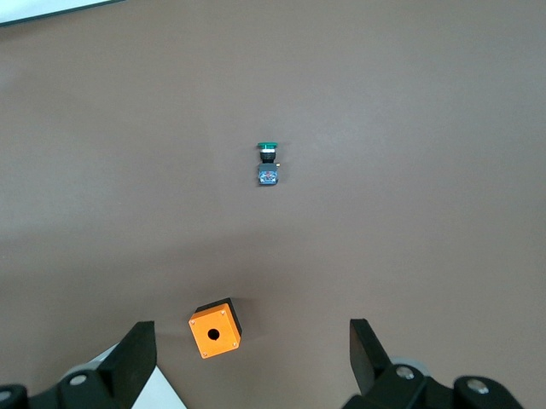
(1) Find the distance between the spot at pixel (x=252, y=362) and the camera.
Solution: 67.5 cm
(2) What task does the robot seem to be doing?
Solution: It seems to be reaching toward small objects on a flat surface, perhaps to pick one up.
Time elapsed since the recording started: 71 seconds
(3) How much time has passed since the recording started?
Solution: 71 seconds
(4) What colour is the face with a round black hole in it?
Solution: It is orange.
(5) Camera distance of the spot at pixel (x=215, y=328)?
Solution: 60.4 cm
(6) Would you say the spot at (x=166, y=242) sits under 160 cm away from the camera?
Solution: yes
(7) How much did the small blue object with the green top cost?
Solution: The photo can't show its price.
